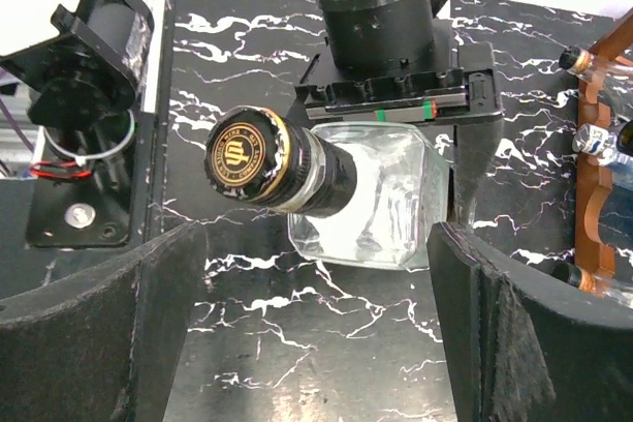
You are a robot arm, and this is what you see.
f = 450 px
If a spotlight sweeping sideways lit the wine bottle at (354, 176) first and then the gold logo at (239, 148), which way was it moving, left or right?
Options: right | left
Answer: left
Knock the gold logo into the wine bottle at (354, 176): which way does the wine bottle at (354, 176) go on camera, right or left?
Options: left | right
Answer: right
